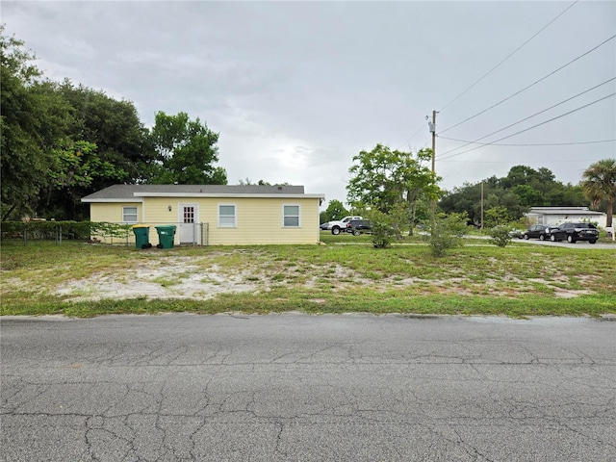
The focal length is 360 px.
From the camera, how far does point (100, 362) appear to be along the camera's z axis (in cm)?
363

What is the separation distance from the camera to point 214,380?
3.17 meters

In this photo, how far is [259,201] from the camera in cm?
1911

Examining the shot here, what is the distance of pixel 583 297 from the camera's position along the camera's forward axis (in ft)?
23.1

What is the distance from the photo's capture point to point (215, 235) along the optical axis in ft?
62.2

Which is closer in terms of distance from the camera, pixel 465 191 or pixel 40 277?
pixel 40 277

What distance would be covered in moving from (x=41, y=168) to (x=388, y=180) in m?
18.6

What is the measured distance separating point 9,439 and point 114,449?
0.74 m

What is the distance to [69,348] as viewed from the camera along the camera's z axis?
4.04 meters

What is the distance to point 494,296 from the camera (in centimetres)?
713

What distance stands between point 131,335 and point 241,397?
243 centimetres

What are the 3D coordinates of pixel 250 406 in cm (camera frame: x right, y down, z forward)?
(-44, 133, 271)

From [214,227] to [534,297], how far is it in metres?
15.3

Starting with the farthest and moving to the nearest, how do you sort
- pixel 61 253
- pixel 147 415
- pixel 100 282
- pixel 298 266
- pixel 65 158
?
pixel 65 158
pixel 61 253
pixel 298 266
pixel 100 282
pixel 147 415

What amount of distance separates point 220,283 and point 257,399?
591cm

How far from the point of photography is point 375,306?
609 cm

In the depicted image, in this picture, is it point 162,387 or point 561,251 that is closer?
point 162,387

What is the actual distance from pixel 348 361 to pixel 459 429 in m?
1.40

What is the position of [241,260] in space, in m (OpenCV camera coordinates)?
(-2.29, 1.00, 12.19)

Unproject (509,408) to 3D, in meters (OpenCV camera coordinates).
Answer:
(1.53, 1.34, 2.69)

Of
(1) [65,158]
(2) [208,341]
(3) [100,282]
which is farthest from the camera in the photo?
(1) [65,158]

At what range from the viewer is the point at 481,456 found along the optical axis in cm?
212

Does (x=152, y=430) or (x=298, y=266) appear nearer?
(x=152, y=430)
